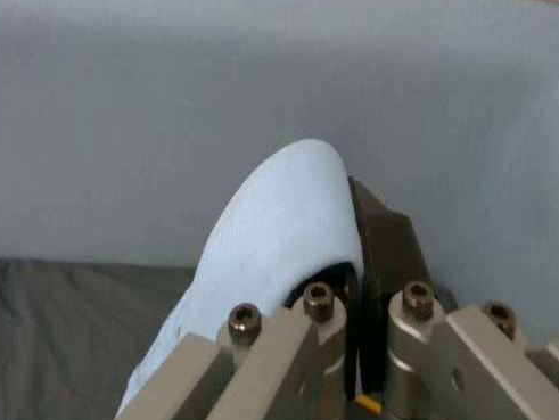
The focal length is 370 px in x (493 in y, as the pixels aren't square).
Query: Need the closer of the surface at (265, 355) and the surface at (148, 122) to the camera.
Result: surface at (265, 355)
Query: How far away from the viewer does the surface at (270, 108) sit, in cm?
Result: 51.8
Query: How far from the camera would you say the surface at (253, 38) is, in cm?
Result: 46.6
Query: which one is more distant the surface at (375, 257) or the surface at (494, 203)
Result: surface at (494, 203)
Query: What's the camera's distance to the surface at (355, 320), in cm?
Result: 10.1
